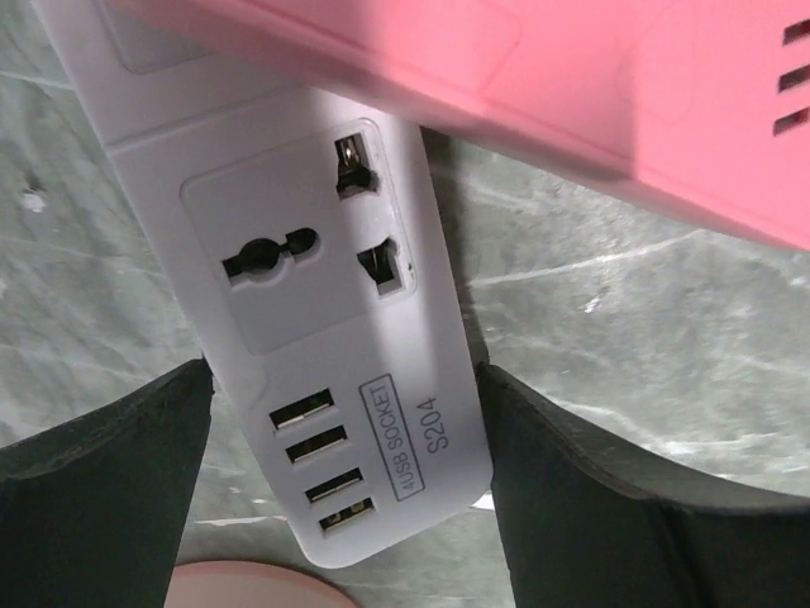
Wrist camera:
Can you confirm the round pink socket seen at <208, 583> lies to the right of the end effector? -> No.
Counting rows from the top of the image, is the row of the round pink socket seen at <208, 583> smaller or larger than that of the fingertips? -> Larger.
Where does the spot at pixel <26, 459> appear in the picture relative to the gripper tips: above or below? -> Below.
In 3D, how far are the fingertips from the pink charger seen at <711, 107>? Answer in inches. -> ~4.0 inches.
